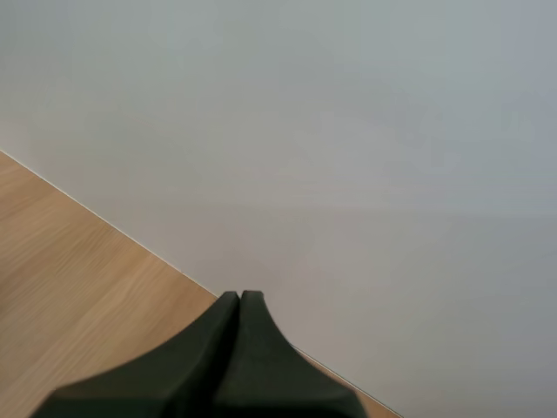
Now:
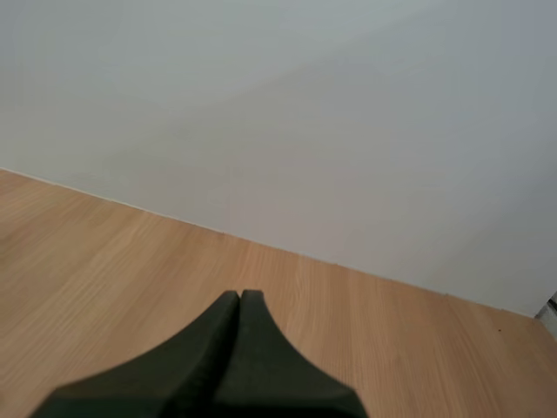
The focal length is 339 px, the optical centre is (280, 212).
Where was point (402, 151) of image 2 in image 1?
[407, 316]
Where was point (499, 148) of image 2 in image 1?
[523, 355]
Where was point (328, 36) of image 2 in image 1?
[347, 195]
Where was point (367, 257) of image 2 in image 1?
[351, 370]
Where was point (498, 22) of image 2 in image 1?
out of view
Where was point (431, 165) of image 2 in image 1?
[436, 337]
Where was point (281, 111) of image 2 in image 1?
[284, 238]
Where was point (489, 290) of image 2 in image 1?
out of view
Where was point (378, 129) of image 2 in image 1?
[385, 290]
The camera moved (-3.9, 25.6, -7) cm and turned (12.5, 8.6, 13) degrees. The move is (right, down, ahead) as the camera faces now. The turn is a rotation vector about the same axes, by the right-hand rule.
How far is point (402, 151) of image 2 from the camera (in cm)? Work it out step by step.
Match in image 1: (407, 316)
Lens distortion: small
With the camera's turn undone = (407, 316) rotated by (-12.5, -8.6, -13) degrees = (389, 368)
Disparity in y = 368 − 151 = 217 px
Pixels from centre = 368 − 212 = 156 px
Depth = (focal length × move down − pixels from centre × move ahead) ÷ disparity = (339 × 25.6 − 156 × (-7)) ÷ 217 = (8678.4 − (-1092)) ÷ 217 = 9770.4 ÷ 217 = 45.0 cm
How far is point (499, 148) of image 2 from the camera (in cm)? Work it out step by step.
Match in image 1: (523, 355)
Lens distortion: small
With the camera's turn undone = (523, 355) rotated by (-12.5, -8.6, -13) degrees = (505, 375)
Disparity in y = 375 − 148 = 227 px
Pixels from centre = 375 − 212 = 163 px
Depth = (focal length × move down − pixels from centre × move ahead) ÷ disparity = (339 × 25.6 − 163 × (-7)) ÷ 227 = (8678.4 − (-1141)) ÷ 227 = 9819.4 ÷ 227 = 43.3 cm
